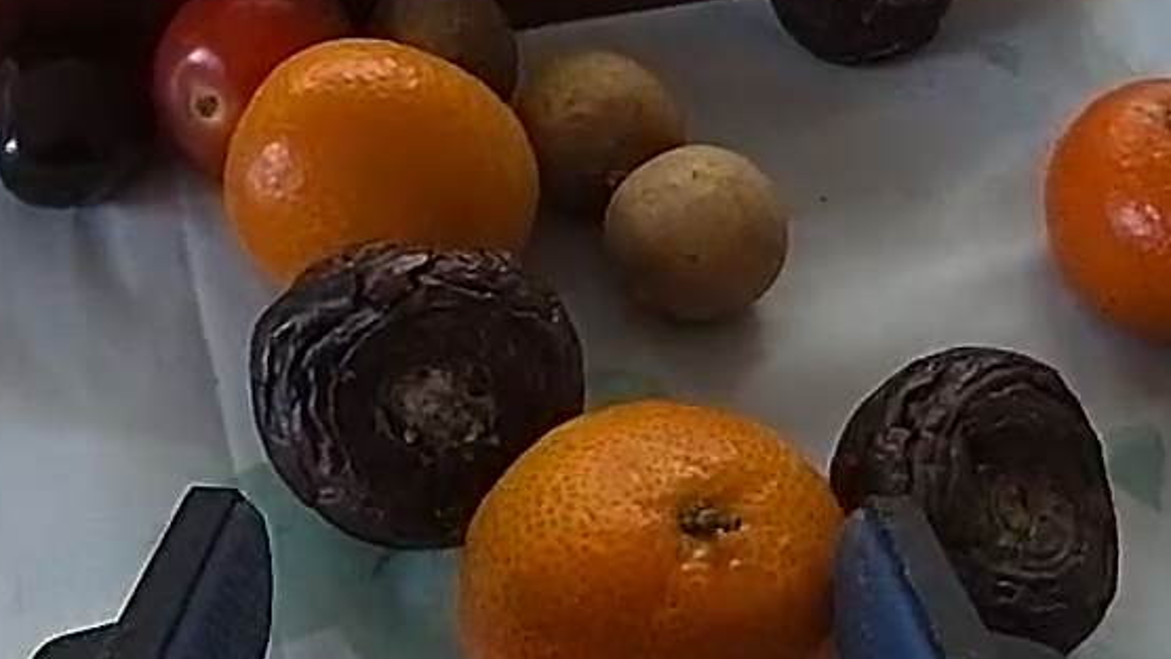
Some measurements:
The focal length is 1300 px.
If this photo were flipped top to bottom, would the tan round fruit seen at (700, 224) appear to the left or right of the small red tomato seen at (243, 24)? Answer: Right.
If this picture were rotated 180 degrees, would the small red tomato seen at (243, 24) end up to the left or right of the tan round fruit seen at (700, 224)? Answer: Right.
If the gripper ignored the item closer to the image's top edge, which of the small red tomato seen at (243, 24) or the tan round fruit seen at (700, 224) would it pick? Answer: The tan round fruit.
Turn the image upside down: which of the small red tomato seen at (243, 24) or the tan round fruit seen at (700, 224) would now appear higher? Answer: The tan round fruit.
